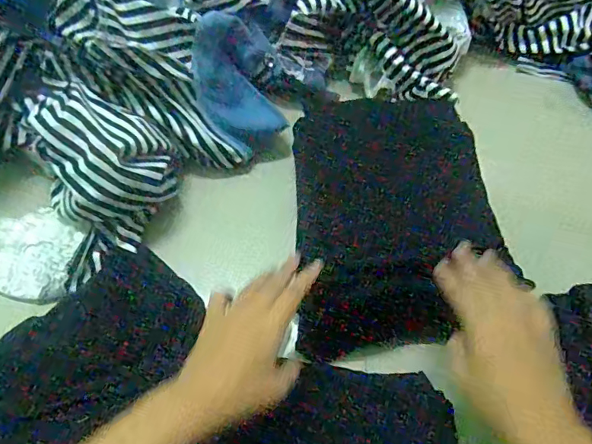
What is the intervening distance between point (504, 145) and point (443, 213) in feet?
0.825

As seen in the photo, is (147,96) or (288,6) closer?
(147,96)

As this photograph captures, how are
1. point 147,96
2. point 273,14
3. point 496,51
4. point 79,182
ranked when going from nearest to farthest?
point 79,182 < point 147,96 < point 273,14 < point 496,51

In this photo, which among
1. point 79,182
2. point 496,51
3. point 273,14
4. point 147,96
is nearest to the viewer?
point 79,182

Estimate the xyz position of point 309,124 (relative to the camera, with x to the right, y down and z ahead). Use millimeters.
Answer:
(15, -107, 533)

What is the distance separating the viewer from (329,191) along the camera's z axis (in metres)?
0.514

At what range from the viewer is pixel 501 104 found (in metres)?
0.668

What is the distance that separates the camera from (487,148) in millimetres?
688

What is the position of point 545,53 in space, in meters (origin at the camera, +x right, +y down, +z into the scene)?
(0.322, -0.217, 0.627)

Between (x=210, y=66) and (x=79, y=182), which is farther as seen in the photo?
(x=210, y=66)

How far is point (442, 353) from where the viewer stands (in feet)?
1.477

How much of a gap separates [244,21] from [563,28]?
15.74 inches

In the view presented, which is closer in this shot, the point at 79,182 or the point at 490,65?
the point at 79,182

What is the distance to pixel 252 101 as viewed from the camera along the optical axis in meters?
0.552

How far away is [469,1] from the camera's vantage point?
2.014 ft

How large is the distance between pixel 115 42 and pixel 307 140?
0.212 metres

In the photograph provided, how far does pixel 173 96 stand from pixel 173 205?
116 mm

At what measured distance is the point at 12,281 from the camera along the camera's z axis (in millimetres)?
488

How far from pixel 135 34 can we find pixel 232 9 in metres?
0.114

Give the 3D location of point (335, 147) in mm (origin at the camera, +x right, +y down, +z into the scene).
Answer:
(44, -82, 531)

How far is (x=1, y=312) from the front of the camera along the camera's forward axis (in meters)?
0.600

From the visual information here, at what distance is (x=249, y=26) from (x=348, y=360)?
37.5 centimetres

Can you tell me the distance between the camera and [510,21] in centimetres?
62.1
